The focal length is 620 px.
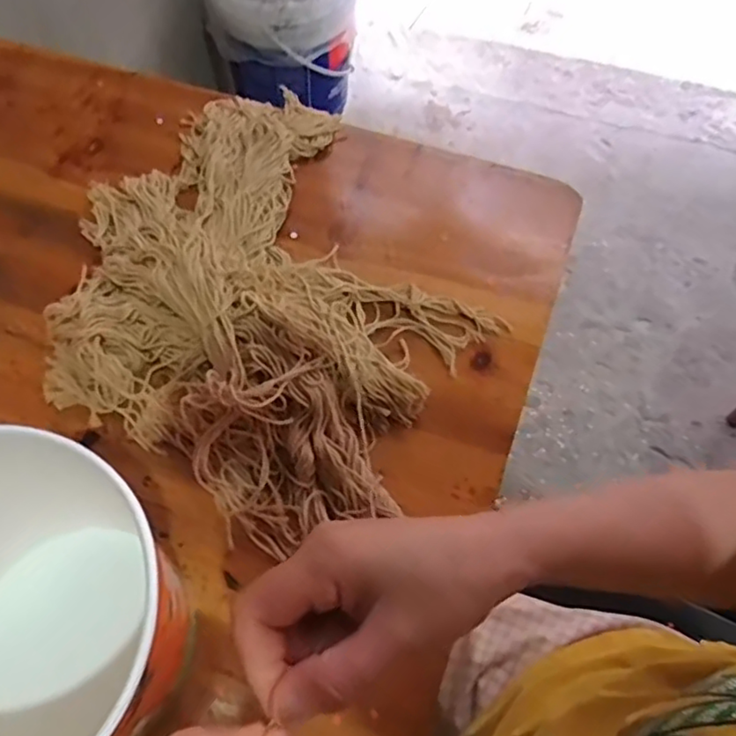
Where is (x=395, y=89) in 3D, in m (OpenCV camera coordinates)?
(0.071, -0.712, 1.582)

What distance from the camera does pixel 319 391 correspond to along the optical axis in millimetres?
389

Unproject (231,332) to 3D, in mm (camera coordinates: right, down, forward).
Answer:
(-85, -22, 385)

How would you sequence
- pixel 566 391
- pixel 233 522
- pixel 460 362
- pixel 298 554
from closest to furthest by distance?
pixel 298 554, pixel 233 522, pixel 460 362, pixel 566 391

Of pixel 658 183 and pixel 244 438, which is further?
pixel 658 183

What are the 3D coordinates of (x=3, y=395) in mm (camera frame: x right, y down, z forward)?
(-257, 20, 438)

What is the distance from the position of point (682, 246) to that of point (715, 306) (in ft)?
0.55

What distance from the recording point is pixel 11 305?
1.549ft

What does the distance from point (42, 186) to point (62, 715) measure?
40.2 centimetres

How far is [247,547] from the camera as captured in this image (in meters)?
0.38

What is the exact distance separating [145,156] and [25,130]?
0.382ft

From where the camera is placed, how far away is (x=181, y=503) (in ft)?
1.31

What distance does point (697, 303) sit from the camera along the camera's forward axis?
1.23 meters

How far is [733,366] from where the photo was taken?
1176 mm

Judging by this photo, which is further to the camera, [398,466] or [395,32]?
[395,32]

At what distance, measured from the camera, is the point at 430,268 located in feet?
1.56

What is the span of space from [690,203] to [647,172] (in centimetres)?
11.8

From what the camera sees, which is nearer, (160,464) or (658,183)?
(160,464)

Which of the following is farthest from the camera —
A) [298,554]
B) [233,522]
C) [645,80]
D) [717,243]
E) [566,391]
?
[645,80]

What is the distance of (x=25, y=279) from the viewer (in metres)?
0.48

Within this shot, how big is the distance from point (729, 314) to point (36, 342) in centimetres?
122.8

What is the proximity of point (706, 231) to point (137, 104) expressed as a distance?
1.23 m

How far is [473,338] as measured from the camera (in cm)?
44.6
